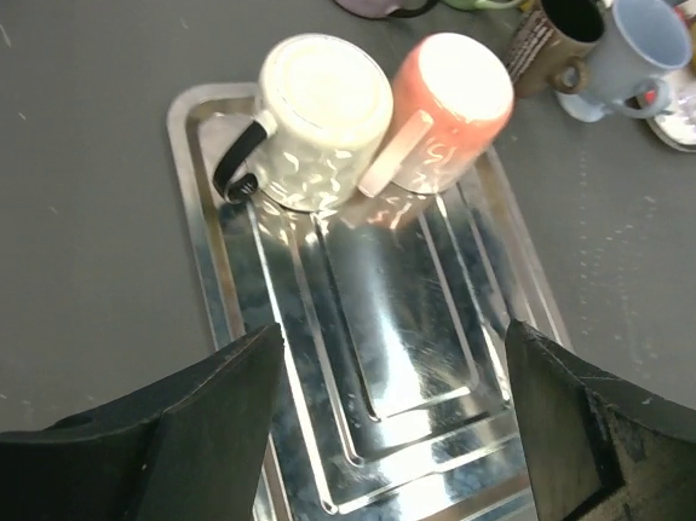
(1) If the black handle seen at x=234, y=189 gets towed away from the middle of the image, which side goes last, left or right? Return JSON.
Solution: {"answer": "right"}
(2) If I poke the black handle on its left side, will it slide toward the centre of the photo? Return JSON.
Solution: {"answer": "yes"}
